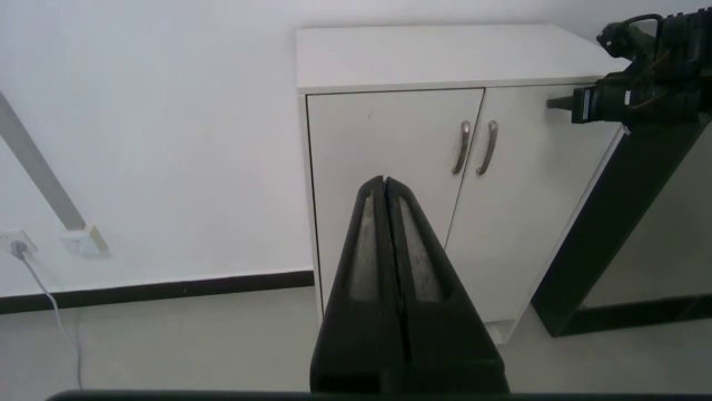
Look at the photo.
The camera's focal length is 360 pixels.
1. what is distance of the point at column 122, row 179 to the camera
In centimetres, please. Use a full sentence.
The camera sees the point at column 122, row 179 at a depth of 87.0 centimetres.
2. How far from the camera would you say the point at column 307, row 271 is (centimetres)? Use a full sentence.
From the viewpoint of this photo, the point at column 307, row 271 is 115.6 centimetres away.
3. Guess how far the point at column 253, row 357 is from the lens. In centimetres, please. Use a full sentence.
The distance between the lens and the point at column 253, row 357 is 104.1 centimetres.
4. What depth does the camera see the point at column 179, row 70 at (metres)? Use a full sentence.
The point at column 179, row 70 is at a depth of 0.732 metres.
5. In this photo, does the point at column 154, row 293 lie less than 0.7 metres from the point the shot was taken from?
no
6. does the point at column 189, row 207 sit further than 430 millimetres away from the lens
yes
